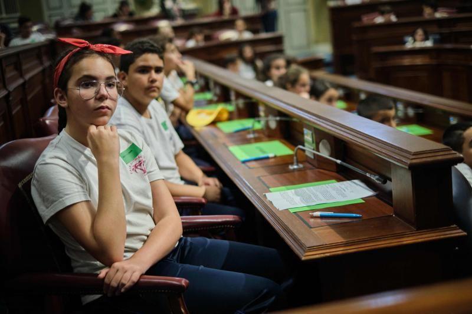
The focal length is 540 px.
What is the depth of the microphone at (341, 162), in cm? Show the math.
Opposite edges: (288, 165), (386, 182)
Physical size parallel to the image plane ≈ 39.7 cm
Apparent size = sqrt((386 - 288)^2 + (182 - 165)^2) = 99 px
Depth = focal length * physical size / apparent size = 540 * 39.7 / 99 = 216.5 cm
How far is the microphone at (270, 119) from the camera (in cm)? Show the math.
Opposite edges: (247, 137), (296, 119)
Physical size parallel to the image plane ≈ 31.4 cm
Apparent size = sqrt((296 - 247)^2 + (137 - 119)^2) = 52 px
Depth = focal length * physical size / apparent size = 540 * 31.4 / 52 = 326.1 cm
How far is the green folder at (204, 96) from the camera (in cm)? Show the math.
Opposite edges: (194, 95), (213, 95)
Physical size parallel to the image plane ≈ 19.9 cm
Apparent size = 213 - 194 = 19 px
Depth = focal length * physical size / apparent size = 540 * 19.9 / 19 = 565.6 cm
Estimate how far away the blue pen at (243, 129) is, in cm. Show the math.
Opposite edges: (233, 131), (252, 127)
Physical size parallel to the image plane ≈ 13.3 cm
Apparent size = sqrt((252 - 233)^2 + (131 - 127)^2) = 19 px
Depth = focal length * physical size / apparent size = 540 * 13.3 / 19 = 378.0 cm
